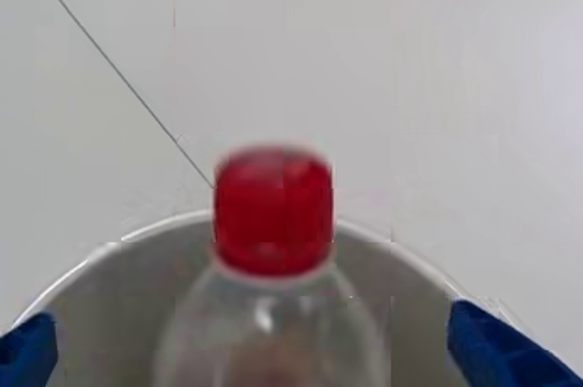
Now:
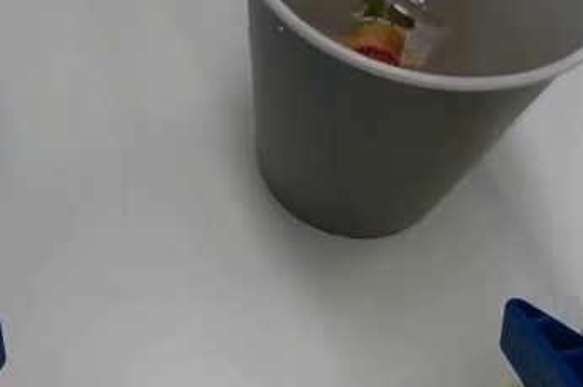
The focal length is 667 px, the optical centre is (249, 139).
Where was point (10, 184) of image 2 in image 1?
out of view
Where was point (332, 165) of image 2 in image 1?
out of view
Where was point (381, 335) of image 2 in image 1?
out of view
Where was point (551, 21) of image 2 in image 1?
out of view
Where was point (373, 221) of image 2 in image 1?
out of view
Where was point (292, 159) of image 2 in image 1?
out of view
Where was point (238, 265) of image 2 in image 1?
out of view
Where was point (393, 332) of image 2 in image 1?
out of view
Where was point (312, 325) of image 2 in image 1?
out of view
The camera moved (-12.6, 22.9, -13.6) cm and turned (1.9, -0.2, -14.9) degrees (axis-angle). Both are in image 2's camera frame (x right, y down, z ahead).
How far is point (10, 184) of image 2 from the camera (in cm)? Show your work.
Match in image 1: out of view, so can't triangulate
Depth ≈ 49.3 cm
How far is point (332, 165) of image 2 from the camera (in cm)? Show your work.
Match in image 1: out of view, so can't triangulate
Depth ≈ 39.8 cm
